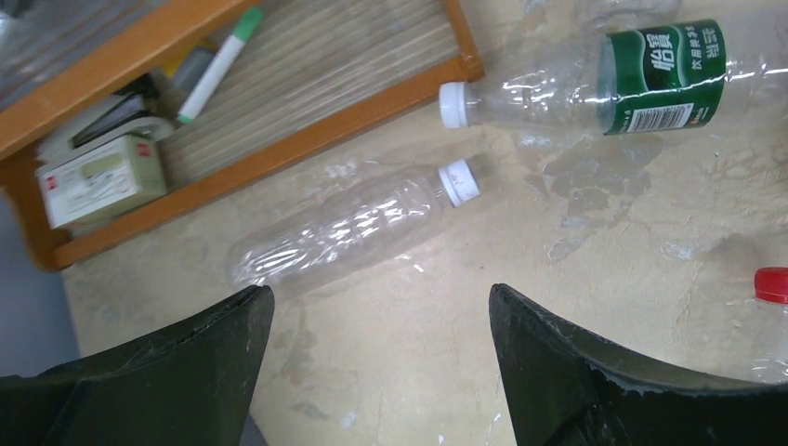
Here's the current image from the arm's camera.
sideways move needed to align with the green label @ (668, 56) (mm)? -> Right: 161mm
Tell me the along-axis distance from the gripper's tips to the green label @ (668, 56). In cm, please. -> 14.2cm
